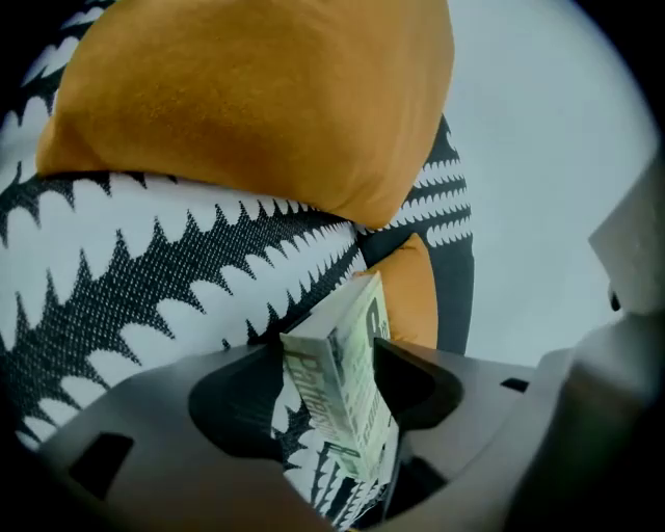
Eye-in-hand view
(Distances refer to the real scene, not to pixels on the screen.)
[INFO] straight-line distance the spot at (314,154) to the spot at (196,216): 0.076 m.
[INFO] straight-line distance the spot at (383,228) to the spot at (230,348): 0.340 m.
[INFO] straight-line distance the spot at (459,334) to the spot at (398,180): 0.541 m.
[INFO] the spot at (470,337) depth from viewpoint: 0.454 m.
